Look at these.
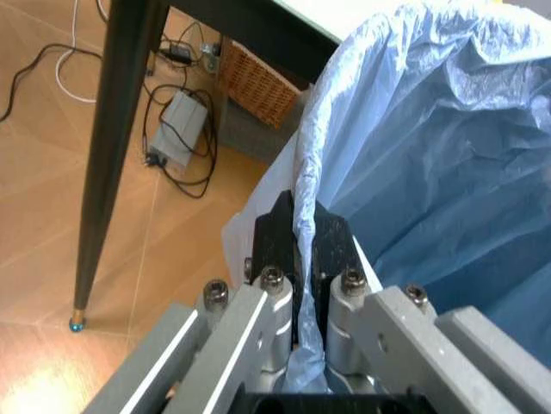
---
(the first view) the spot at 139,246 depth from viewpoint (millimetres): 846
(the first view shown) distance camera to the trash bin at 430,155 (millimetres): 194
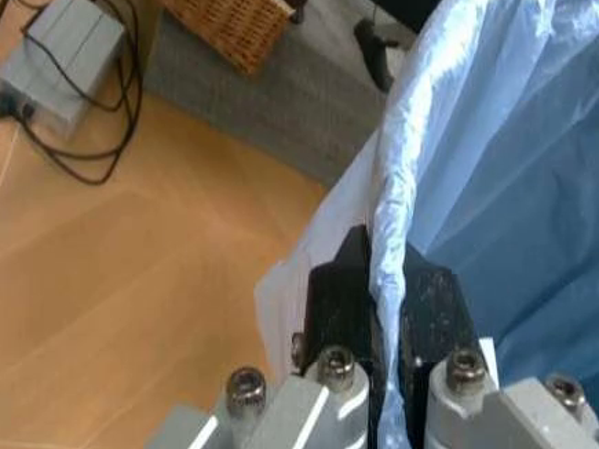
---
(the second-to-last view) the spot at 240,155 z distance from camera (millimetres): 1174
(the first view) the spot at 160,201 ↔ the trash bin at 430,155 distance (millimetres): 884
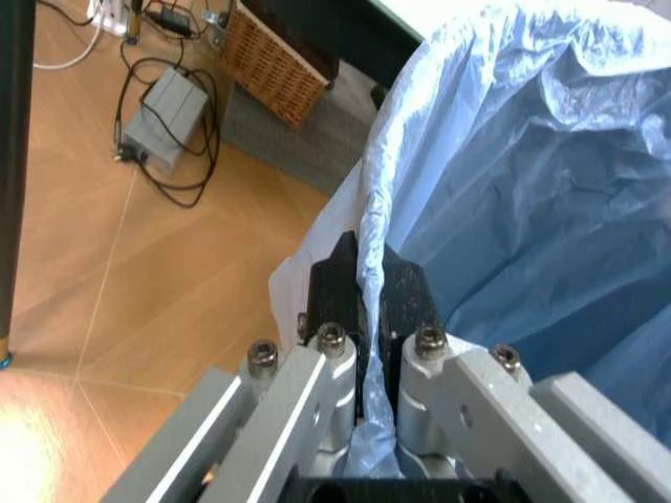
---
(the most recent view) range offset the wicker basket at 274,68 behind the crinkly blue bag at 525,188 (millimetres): 795
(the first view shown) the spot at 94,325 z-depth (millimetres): 715
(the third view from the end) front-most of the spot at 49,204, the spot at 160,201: spot at 49,204
